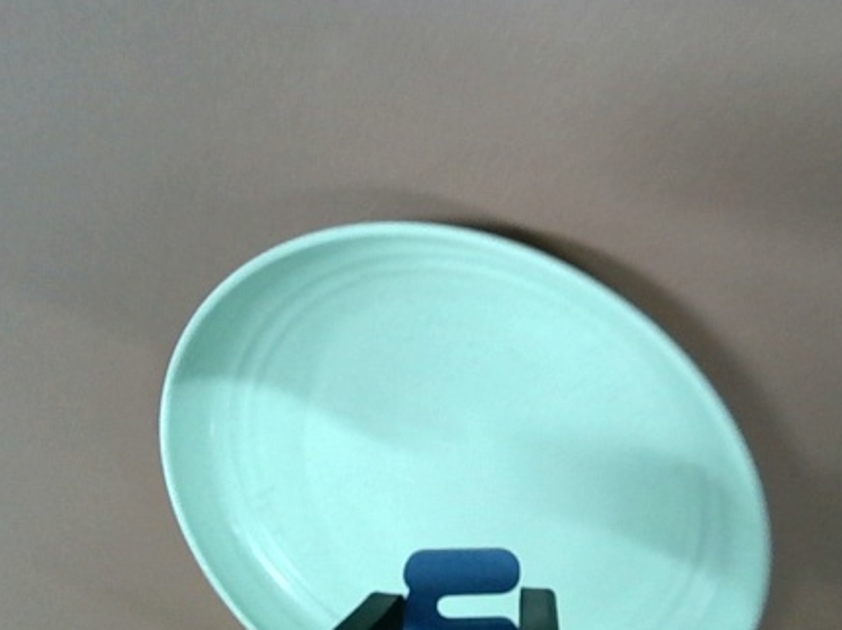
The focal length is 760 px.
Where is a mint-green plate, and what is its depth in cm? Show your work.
Location: (388, 392)
Edges: (162, 410), (762, 503)
Size in pixels = √((762 - 162)² + (503 - 410)²) = 607 px
Physical size ≈ 18.9 cm
Depth = focal length · physical size / size in pixels = 760 · 18.9 / 607 = 23.7 cm
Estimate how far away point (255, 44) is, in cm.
21.6
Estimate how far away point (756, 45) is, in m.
0.18
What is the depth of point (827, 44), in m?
0.18
